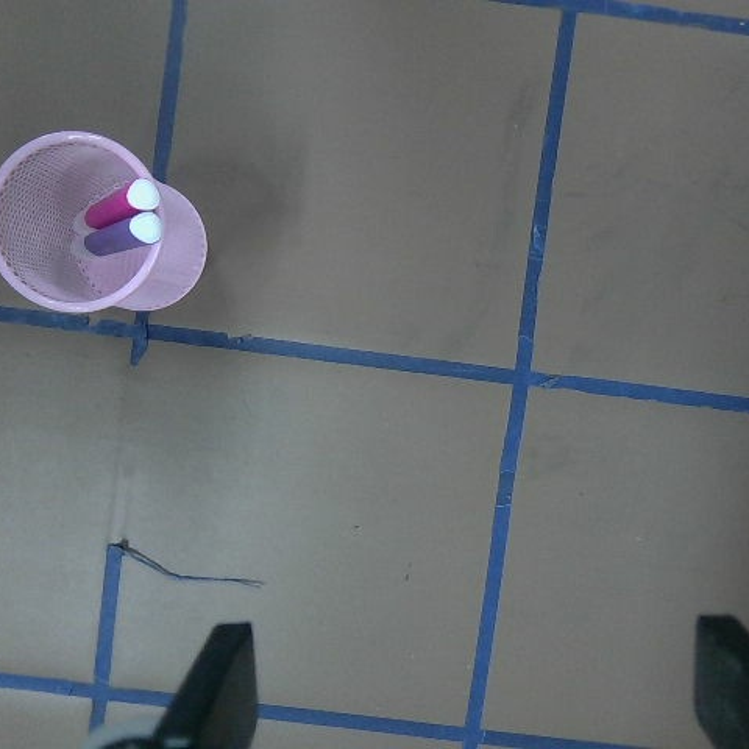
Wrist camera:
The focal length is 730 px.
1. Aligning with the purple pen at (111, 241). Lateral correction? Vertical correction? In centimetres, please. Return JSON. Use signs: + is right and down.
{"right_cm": -17.0, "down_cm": -10.2}
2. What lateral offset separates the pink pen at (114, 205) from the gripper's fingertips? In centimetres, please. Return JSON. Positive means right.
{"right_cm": -16.6}
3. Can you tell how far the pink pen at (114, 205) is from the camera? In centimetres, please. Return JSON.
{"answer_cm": 36.8}
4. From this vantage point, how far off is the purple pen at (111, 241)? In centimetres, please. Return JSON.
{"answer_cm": 37.4}
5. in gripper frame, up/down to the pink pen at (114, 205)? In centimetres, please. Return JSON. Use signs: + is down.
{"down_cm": -12.0}
